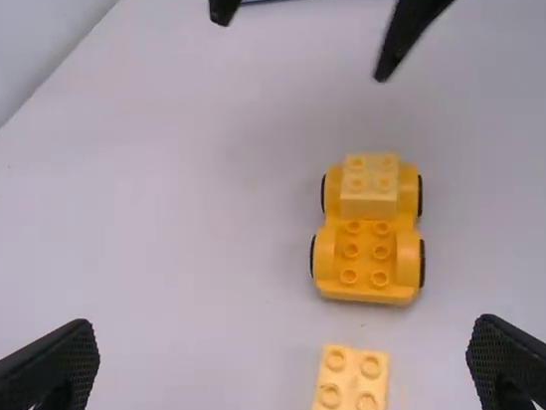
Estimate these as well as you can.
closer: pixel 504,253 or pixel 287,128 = pixel 504,253
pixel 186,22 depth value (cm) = 50
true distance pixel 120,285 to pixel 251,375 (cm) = 11
